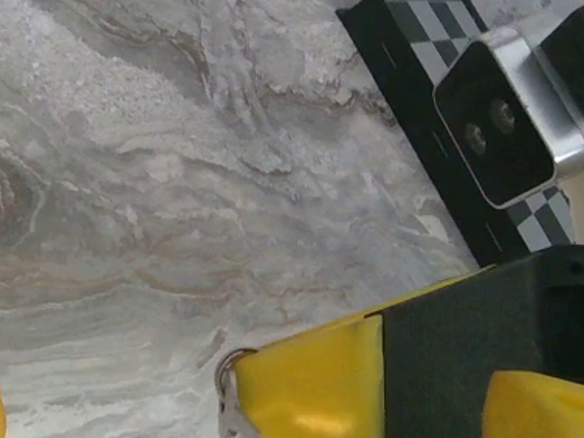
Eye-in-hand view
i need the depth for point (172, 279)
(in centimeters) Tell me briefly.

Its depth is about 27.9cm.

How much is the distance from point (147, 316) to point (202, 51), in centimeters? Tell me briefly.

Roughly 17.2cm.

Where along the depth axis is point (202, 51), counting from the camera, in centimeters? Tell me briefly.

About 35.7cm from the camera.

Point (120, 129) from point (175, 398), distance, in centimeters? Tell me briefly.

I'd say 12.9cm.

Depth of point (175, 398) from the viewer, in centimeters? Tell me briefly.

25.8cm, roughly.

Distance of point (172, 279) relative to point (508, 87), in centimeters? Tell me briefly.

Looks like 18.2cm.

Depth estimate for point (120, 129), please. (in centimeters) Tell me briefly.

Point (120, 129) sits about 28.9cm away.

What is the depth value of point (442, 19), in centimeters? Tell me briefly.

52.7cm from the camera.

